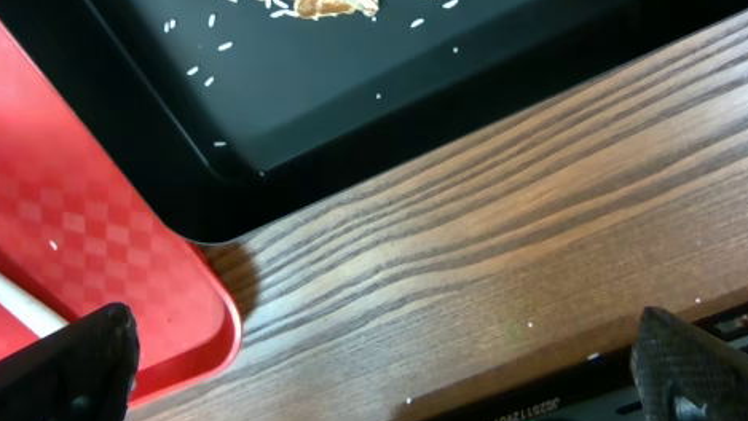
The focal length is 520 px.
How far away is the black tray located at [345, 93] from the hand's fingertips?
About 15.5 cm

